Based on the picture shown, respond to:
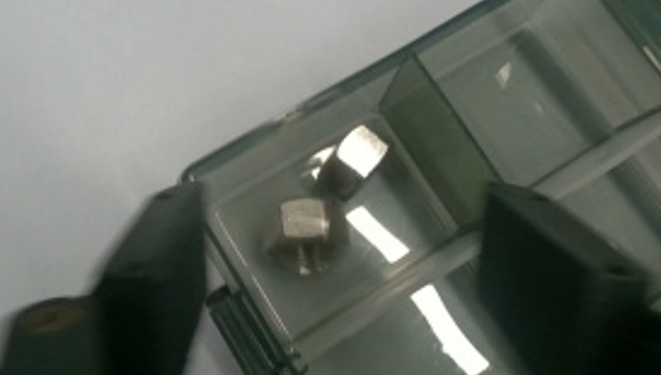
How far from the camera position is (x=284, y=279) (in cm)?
15.4

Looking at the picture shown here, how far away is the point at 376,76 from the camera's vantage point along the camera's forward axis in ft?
0.44

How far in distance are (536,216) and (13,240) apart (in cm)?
14.0

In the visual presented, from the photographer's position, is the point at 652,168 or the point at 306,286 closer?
the point at 306,286

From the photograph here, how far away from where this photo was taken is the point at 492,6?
0.14 metres

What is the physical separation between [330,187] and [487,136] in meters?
0.05

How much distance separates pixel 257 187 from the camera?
160 millimetres

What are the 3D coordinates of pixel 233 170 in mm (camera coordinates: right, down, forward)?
(-29, -5, 157)

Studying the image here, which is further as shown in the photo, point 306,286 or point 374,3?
point 374,3

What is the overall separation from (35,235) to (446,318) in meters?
0.12

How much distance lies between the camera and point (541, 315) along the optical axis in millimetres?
82

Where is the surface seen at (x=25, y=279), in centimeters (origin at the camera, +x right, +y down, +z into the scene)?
(-8.8, 2.7, 14.5)

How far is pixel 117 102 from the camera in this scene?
0.16 m

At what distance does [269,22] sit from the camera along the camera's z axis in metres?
0.17

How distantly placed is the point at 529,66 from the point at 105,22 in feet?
0.46

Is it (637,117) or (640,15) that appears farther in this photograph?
(637,117)

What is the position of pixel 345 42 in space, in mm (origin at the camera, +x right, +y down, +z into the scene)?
(4, -48, 175)

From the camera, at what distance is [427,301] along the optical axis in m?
0.16

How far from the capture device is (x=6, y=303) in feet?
0.47

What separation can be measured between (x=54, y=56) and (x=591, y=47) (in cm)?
17.6

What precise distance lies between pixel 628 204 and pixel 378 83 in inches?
3.69
